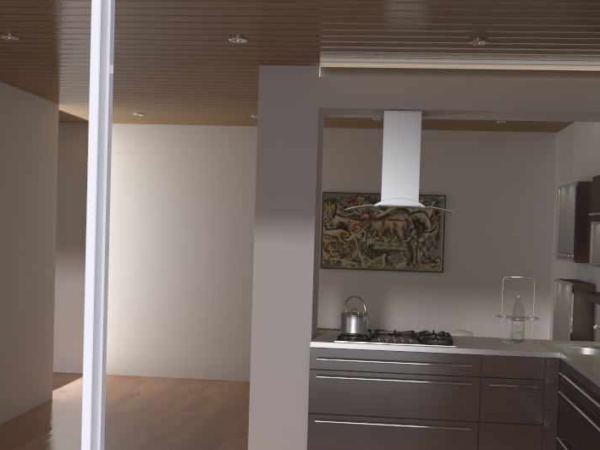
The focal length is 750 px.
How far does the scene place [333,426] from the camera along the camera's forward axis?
4.82 meters

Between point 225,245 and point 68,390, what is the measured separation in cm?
211

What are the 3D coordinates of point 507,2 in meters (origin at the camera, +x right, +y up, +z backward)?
(0.95, 1.02, -3.45)

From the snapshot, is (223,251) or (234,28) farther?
(223,251)

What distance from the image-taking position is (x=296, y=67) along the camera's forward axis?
4.95 m

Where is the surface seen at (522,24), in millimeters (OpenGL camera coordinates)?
(1122, 1012, -3775)

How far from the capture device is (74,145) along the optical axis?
8.20 meters

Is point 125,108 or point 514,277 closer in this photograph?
point 514,277

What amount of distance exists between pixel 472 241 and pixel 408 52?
360 cm

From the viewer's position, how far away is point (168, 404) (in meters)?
6.82

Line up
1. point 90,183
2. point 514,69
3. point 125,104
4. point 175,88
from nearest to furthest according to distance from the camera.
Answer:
point 90,183
point 514,69
point 175,88
point 125,104

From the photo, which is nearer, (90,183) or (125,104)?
(90,183)

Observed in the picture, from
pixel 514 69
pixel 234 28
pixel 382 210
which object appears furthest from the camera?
pixel 382 210

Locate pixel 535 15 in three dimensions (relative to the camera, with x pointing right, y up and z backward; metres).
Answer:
(1.14, 1.01, -3.62)

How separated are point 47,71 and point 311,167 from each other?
81.7 inches

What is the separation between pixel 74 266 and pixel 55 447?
3063 mm

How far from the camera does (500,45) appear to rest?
4.21 m

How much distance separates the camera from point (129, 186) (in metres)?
8.13

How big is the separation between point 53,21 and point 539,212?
17.1 ft

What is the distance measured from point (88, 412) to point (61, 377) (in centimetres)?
681

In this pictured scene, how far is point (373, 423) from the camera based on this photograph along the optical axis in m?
4.76

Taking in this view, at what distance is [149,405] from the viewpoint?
267 inches

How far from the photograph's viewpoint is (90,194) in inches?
60.7
